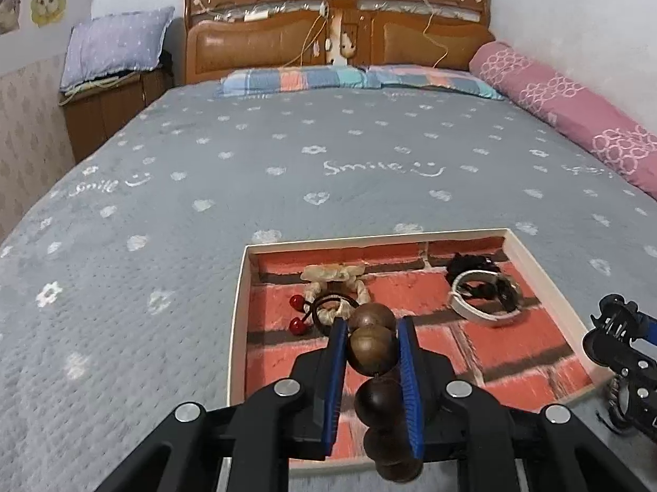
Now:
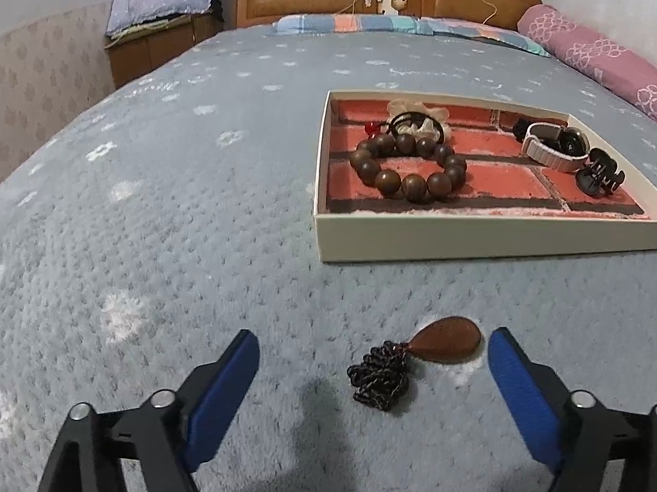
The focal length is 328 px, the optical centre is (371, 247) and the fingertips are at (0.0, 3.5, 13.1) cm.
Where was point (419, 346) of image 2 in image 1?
out of view
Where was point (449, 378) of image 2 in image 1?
out of view
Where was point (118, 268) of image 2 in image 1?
[93, 465]
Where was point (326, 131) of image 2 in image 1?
[241, 309]
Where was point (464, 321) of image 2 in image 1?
out of view
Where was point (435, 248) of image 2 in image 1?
[335, 469]
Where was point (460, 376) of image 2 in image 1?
out of view
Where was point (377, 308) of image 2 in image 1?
out of view
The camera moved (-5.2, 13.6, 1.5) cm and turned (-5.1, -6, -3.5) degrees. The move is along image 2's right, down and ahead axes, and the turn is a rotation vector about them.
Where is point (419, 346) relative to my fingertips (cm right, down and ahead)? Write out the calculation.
Match in image 1: out of view, so can't triangulate
Estimated depth ≈ 14.7 cm
Right of the camera ≈ 2.2 cm
Down from the camera ≈ 4.6 cm
From the fingertips = (right, down, depth) - fingertips = (2.2, 4.6, 14.7) - (0.0, 3.5, 13.1) = (2.2, 1.1, 1.6) cm
Between the fingers? maybe
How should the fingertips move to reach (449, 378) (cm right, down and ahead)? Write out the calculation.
Match in image 1: out of view, so can't triangulate
Estimated depth ≈ 14.2 cm
Right of the camera ≈ 3.7 cm
Down from the camera ≈ 6.2 cm
From the fingertips = (right, down, depth) - fingertips = (3.7, 6.2, 14.2) - (0.0, 3.5, 13.1) = (3.7, 2.7, 1.1) cm
Between the fingers? no
